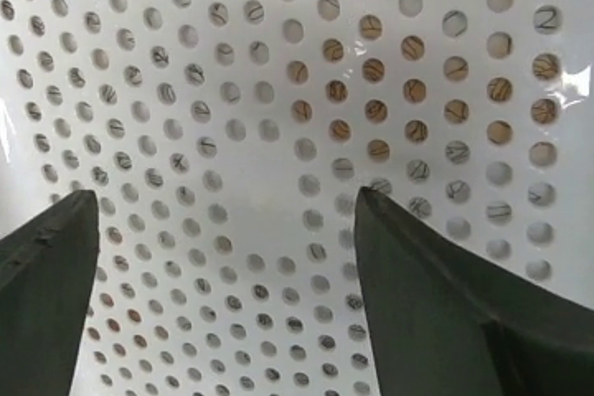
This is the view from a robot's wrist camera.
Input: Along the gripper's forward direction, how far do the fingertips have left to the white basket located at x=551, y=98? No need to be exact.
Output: Moving straight along its axis, the tool tip reaches the level of the white basket located at x=551, y=98 after 27 millimeters.
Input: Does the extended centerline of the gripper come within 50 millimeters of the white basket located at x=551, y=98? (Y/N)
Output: N
